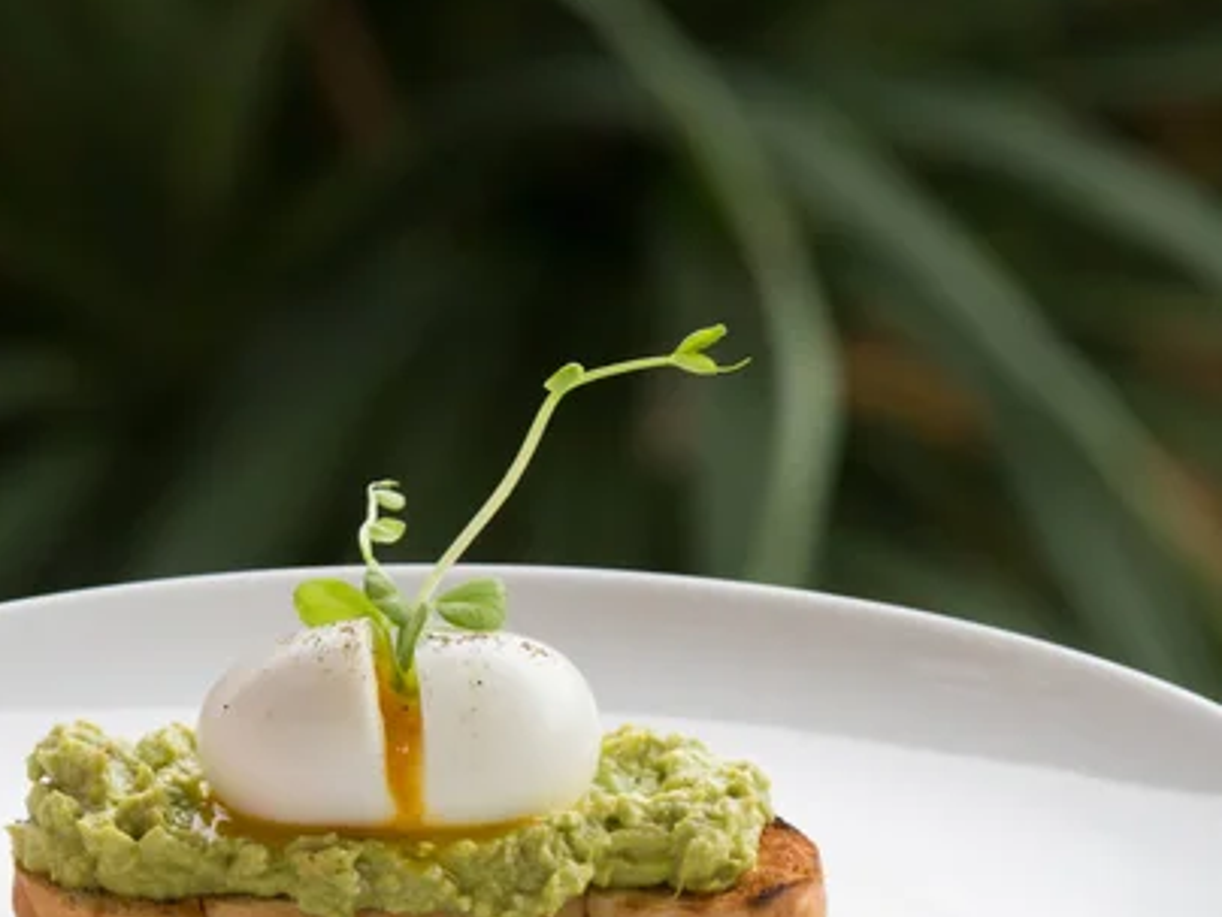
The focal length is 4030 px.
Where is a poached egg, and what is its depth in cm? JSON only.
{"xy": [394, 739], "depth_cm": 58.5}
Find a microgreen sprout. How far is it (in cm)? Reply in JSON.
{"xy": [464, 594], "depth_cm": 61.1}
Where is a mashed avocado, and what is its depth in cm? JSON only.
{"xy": [400, 876], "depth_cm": 57.6}
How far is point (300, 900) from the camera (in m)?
0.57
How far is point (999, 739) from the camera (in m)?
0.64
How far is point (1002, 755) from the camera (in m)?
0.64
